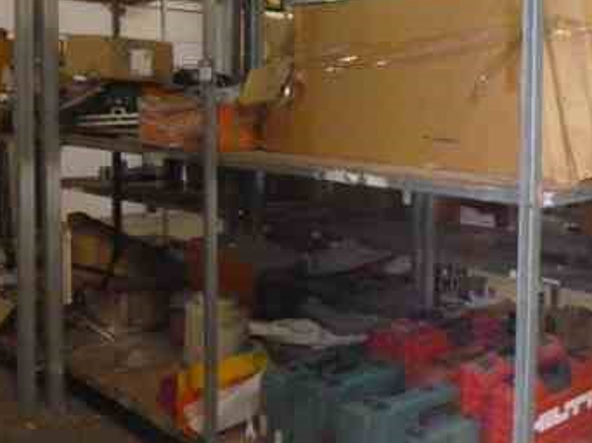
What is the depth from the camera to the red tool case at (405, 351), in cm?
332.0
